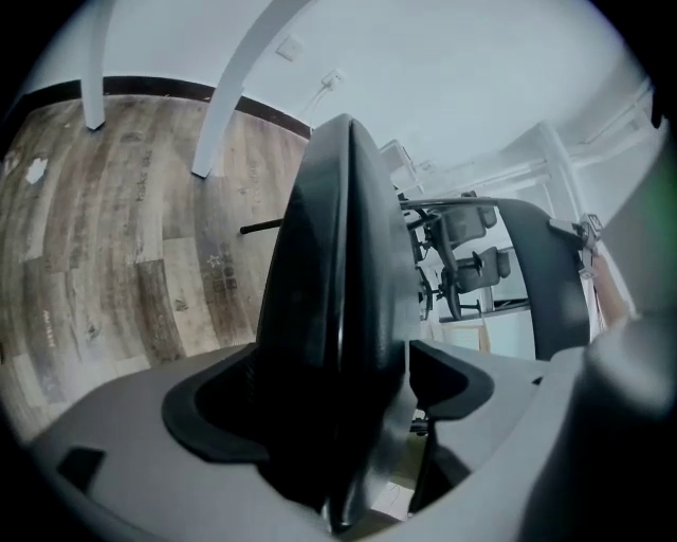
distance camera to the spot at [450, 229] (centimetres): 147
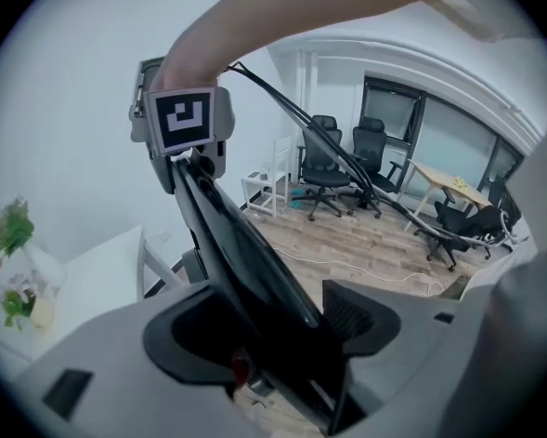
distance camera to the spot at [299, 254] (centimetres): 125
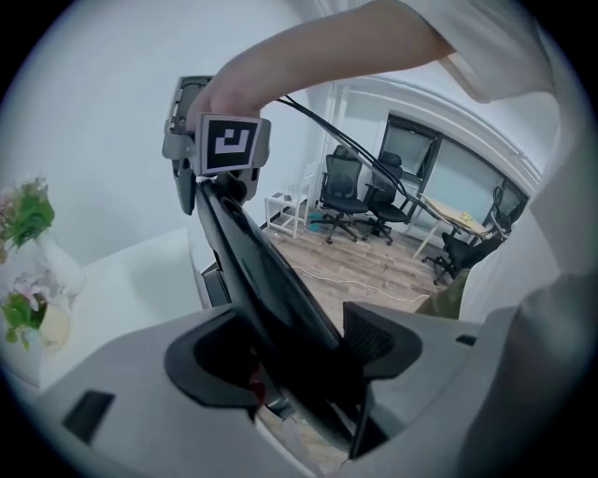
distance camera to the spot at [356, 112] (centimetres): 157
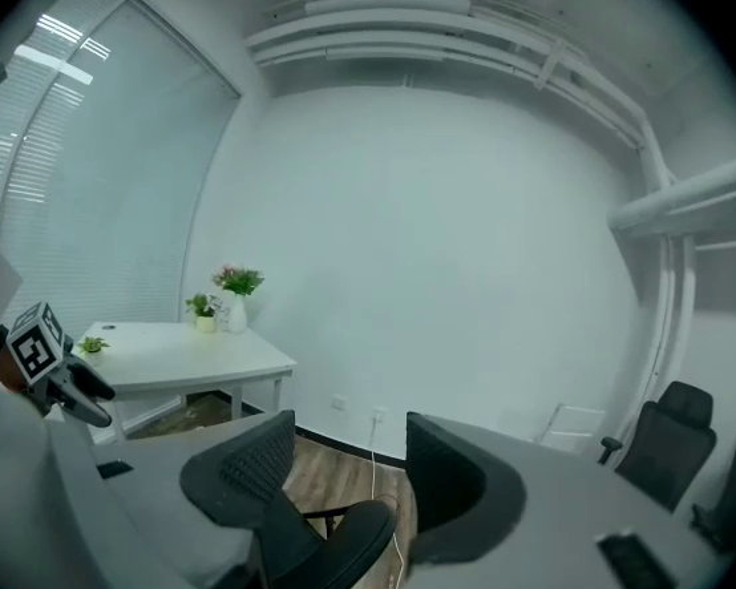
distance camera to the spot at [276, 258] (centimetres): 122
